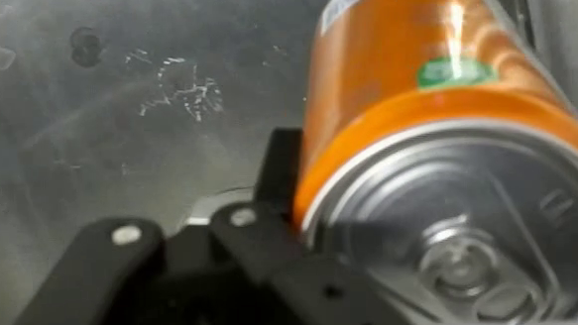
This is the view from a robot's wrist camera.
[INFO] Distance (the point at (567, 127), the point at (77, 31)) (inches): 13
[INFO] distance camera to the point at (567, 127) (inches): 5
[INFO] the point at (17, 154) distance to camera (inches): 18
